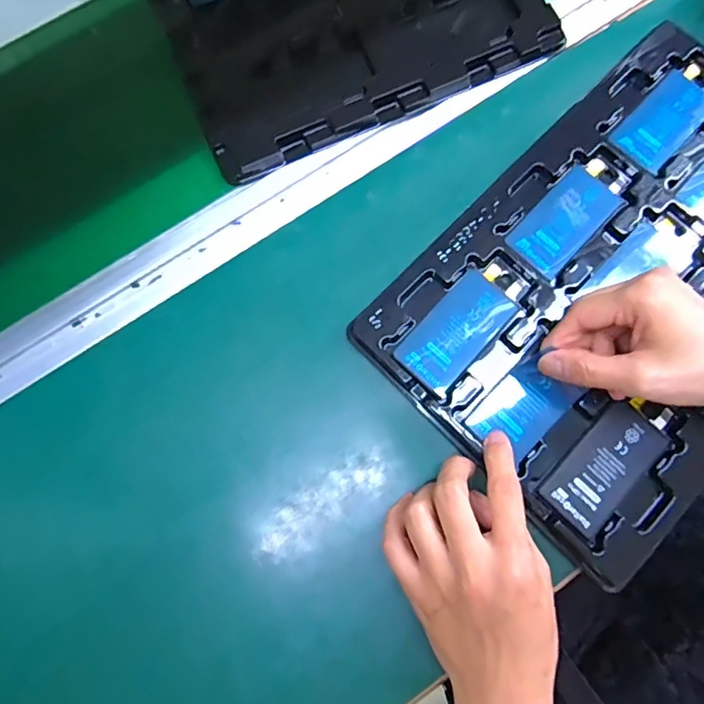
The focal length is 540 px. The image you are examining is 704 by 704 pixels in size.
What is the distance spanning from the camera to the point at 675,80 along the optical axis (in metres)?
0.362

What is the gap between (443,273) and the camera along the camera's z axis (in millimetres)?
351

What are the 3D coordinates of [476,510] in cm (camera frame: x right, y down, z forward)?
(7.7, 9.4, 32.1)

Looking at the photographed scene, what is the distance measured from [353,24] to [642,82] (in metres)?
0.221

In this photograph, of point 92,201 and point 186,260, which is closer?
point 186,260

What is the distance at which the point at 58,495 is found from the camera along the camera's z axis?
650mm

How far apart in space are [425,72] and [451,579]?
1.117 ft

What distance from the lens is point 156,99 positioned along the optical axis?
1.484 feet

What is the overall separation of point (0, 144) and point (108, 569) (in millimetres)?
470

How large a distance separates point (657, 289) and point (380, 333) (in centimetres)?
16.5

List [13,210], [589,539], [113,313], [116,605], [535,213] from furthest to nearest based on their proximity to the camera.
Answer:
[116,605] > [13,210] > [113,313] > [535,213] > [589,539]

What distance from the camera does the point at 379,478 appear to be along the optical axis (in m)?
0.349

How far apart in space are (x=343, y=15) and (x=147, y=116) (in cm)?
18.1

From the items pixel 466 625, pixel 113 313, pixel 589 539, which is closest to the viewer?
pixel 466 625

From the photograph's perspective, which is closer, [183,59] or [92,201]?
[183,59]

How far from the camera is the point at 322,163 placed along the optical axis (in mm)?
399

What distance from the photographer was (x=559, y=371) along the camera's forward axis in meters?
0.316

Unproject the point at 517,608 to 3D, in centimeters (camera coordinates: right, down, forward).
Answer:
(8.7, 13.1, 27.7)

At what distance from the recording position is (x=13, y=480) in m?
0.624

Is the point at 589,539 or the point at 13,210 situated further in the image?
the point at 13,210

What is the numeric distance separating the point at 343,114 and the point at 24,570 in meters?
0.568

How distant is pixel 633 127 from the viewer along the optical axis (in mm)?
361

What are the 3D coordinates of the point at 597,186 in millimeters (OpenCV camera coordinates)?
(174, -117, 358)
